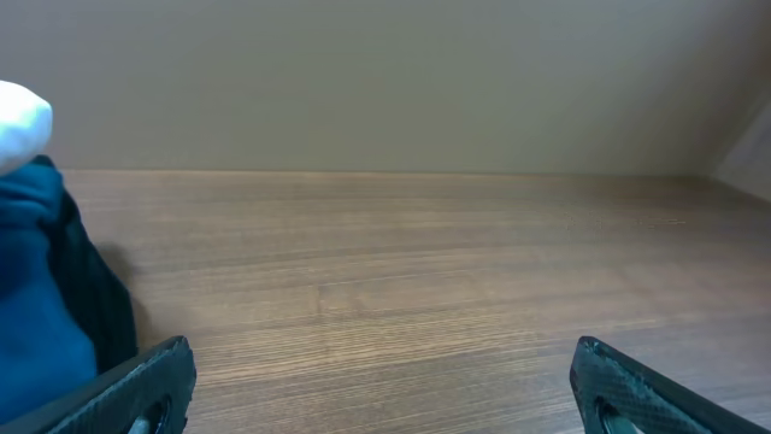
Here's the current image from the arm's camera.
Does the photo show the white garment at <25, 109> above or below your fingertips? In the photo, the white garment at <25, 109> is above the fingertips.
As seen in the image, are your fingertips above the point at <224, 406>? Yes.
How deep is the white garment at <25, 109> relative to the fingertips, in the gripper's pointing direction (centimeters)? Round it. Projected onto the approach axis, the distance from the fingertips to the white garment at <25, 109> comes to 15 centimeters.
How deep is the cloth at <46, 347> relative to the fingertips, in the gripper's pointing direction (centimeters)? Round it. Projected onto the approach axis, the distance from the fingertips to the cloth at <46, 347> comes to 7 centimeters.
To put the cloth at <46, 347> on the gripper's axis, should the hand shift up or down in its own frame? In the gripper frame, the vertical direction toward the cloth at <46, 347> is down.
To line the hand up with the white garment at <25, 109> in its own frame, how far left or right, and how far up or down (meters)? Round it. To center the white garment at <25, 109> on the tool axis, the gripper moves 0.20 meters to the left and 0.03 meters up.
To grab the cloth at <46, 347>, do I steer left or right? To center on the cloth at <46, 347>, the arm must translate left.
